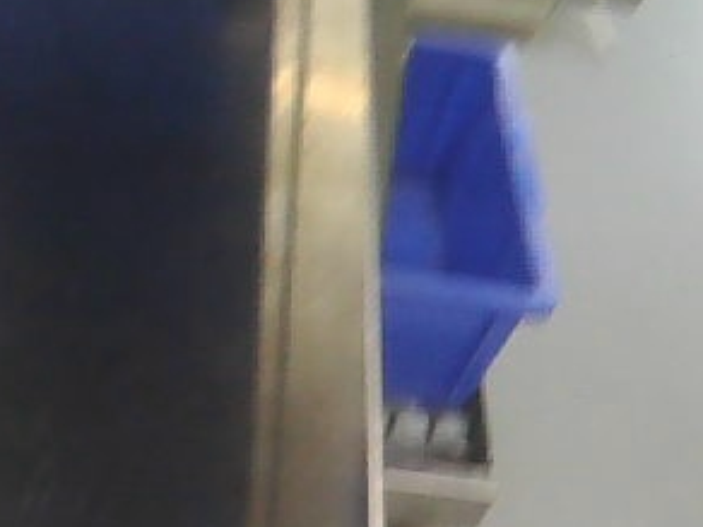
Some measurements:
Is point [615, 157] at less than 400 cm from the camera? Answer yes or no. yes
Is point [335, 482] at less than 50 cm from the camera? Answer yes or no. yes
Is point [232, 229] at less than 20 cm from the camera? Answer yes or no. no
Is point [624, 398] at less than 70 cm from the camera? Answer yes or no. no
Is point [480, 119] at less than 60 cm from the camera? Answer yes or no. no
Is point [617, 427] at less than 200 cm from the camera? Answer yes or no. yes
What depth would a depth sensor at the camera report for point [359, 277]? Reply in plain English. The depth at point [359, 277] is 40 cm.
